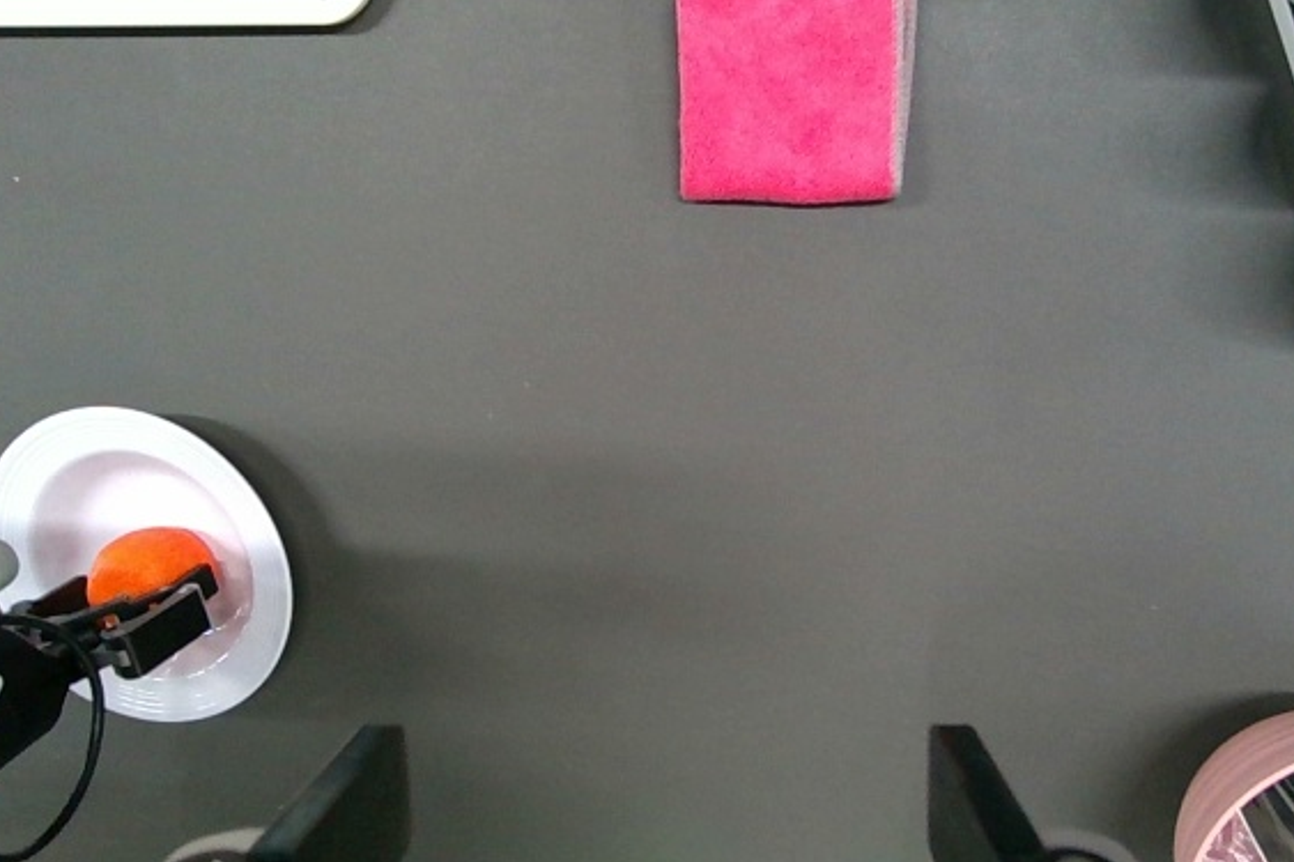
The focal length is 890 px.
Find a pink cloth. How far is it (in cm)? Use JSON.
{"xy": [791, 47], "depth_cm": 46.3}
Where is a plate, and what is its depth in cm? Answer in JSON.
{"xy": [93, 474], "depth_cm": 58.5}
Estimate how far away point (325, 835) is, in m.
0.12
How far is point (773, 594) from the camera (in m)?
0.55
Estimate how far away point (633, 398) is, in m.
0.53
